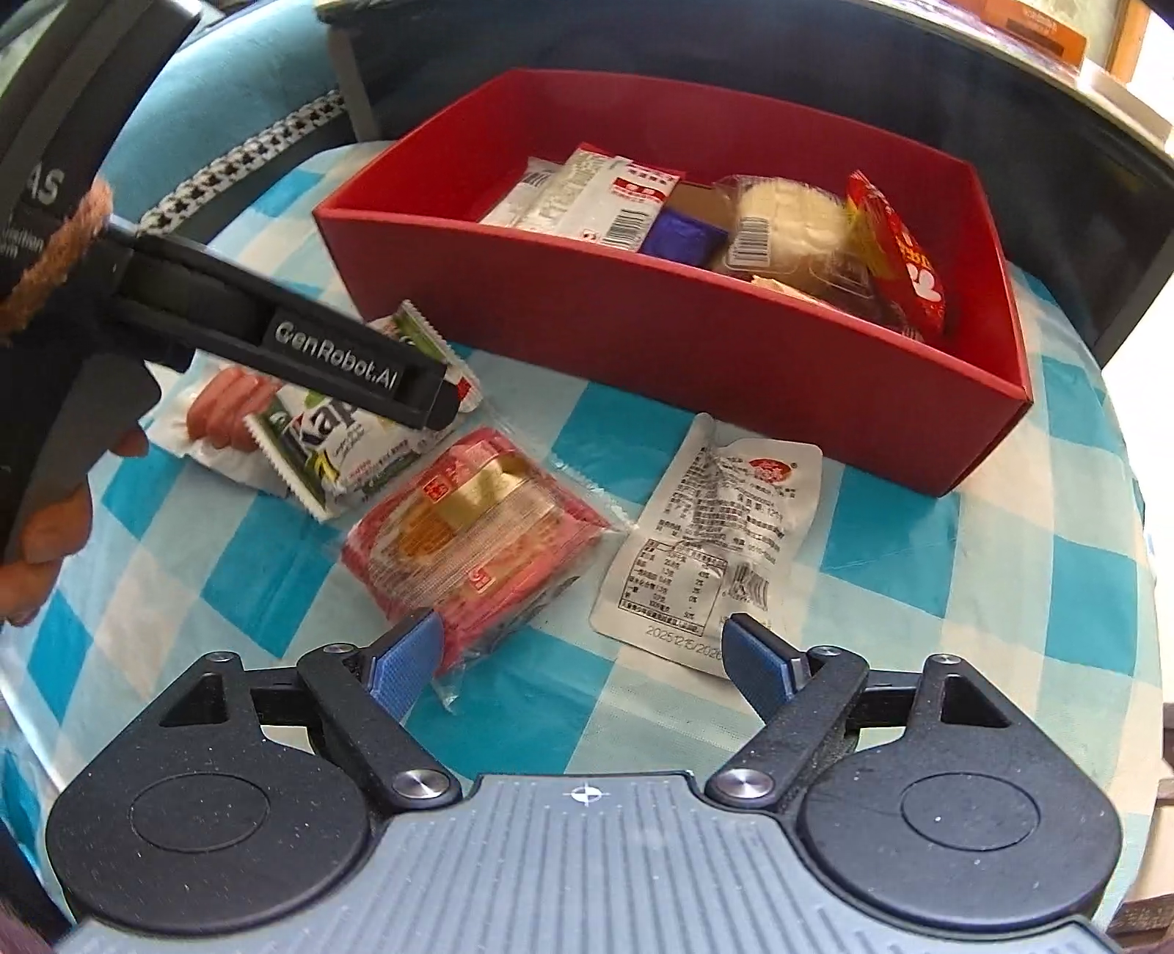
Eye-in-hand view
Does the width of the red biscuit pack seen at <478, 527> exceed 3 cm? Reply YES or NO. YES
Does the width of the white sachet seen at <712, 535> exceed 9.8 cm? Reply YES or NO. NO
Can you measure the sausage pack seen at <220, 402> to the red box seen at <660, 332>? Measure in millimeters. 199 mm
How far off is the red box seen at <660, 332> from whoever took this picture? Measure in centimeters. 18 cm
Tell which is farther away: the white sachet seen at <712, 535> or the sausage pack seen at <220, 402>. the sausage pack
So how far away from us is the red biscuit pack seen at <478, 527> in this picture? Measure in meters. 0.17 m
